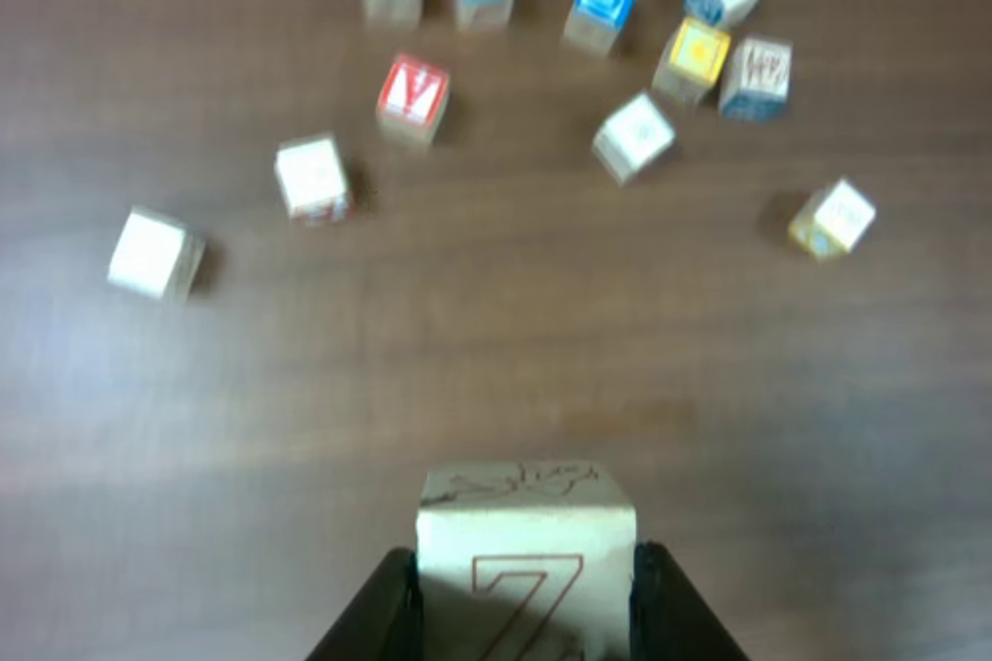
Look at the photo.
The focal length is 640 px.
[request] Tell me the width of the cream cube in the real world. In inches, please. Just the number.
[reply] 1.3
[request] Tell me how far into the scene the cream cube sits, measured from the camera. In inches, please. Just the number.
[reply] 13.0
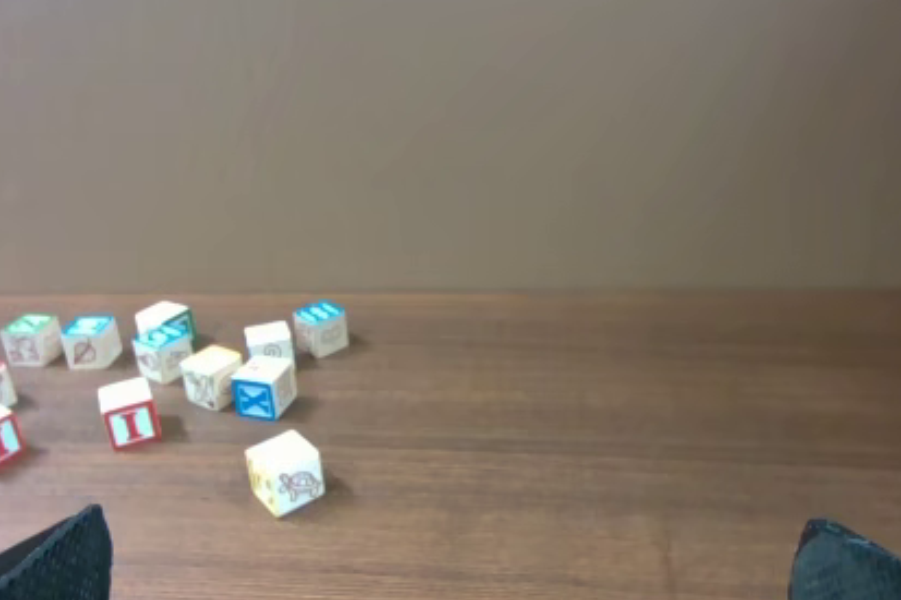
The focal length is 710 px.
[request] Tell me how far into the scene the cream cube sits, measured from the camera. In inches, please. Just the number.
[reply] 14.6
